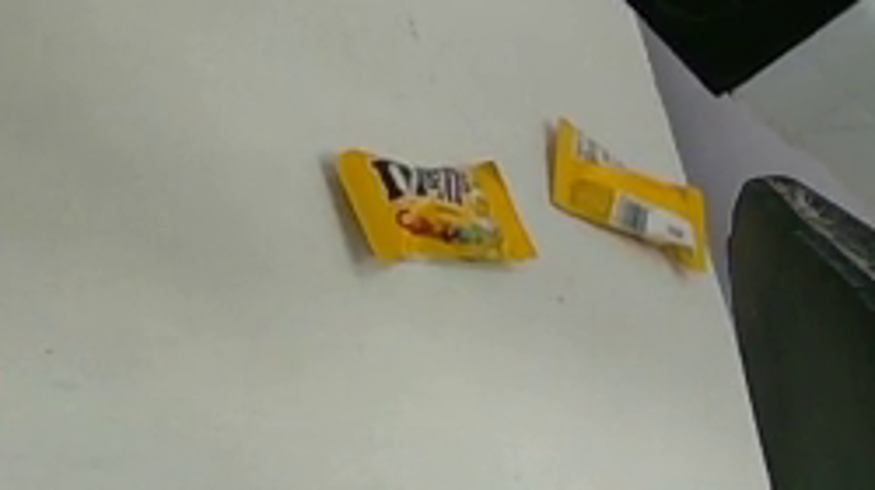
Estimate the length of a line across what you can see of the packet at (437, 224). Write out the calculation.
True size ~ 5.1 cm
Edges: (437, 166), (437, 257)
Apparent size = 257 - 166 = 91 px
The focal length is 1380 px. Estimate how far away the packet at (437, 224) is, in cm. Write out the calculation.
Distance = focal length * true size / apparent size = 1380 * 5.1 / 91 = 77.3 cm
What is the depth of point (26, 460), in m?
0.530
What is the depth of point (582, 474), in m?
0.764
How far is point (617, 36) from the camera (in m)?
1.047
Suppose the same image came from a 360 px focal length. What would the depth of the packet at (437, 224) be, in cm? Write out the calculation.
Distance = focal length * true size / apparent size = 360 * 5.1 / 91 = 20.2 cm
